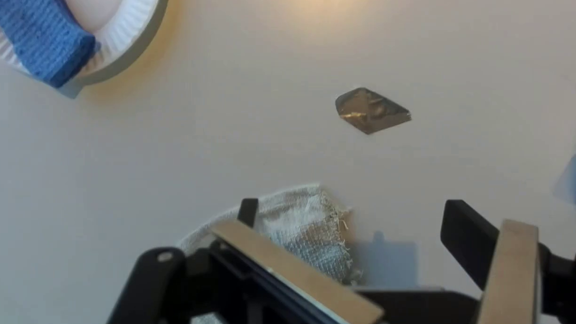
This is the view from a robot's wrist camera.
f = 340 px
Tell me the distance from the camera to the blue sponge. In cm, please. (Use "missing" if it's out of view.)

Approximately 31.7 cm.

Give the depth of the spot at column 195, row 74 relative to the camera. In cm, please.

Maybe 34.4 cm.

